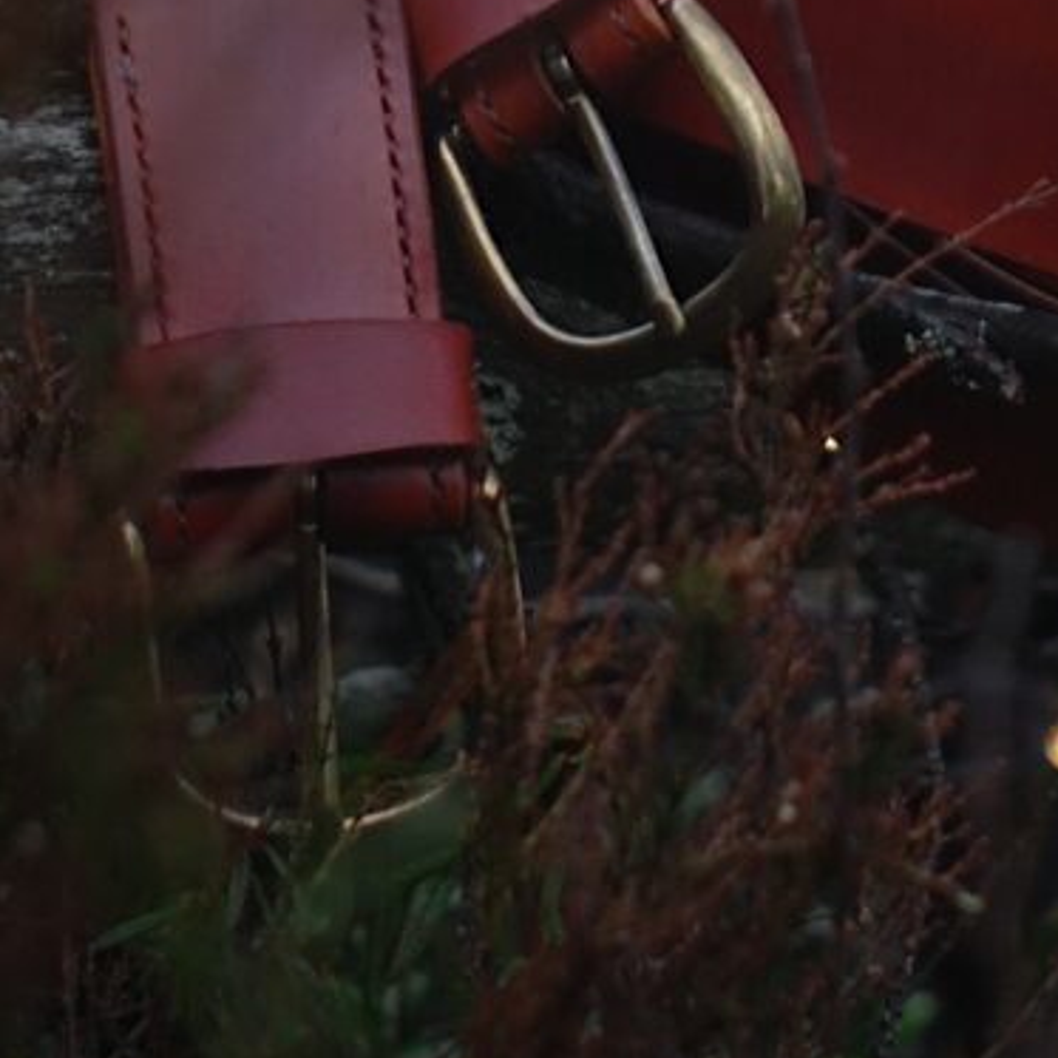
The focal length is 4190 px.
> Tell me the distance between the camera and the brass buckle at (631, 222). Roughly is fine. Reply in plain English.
Maybe 58cm.
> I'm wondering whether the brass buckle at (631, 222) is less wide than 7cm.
yep
